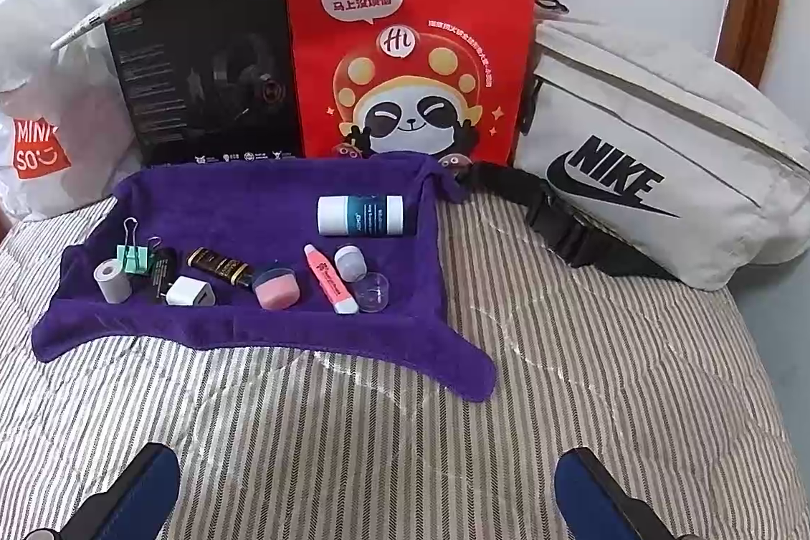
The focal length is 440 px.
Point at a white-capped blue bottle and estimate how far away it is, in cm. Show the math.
Position in the image: (353, 214)
Edge pixels: (317, 215), (403, 215)
Span in pixels = 403 - 317 = 86 px
Physical span ~ 7.4 cm
Distance from the camera = focal length * physical span / span in pixels = 440 * 7.4 / 86 = 37.9 cm
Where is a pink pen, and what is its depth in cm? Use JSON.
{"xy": [341, 298], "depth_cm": 33.6}
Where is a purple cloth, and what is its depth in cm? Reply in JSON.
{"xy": [253, 211], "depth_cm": 42.7}
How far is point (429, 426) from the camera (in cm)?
28.5
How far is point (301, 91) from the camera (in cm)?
40.0
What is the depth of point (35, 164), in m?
0.377
